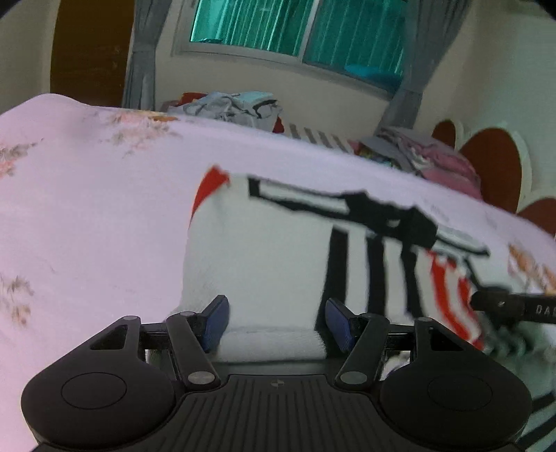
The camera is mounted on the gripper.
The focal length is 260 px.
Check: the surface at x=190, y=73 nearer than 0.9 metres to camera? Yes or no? no
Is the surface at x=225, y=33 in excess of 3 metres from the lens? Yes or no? no
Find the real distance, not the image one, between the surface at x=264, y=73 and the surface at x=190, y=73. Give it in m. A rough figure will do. 0.5 metres
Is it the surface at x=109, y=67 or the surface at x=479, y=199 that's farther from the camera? the surface at x=109, y=67
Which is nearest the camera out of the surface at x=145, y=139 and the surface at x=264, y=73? the surface at x=145, y=139
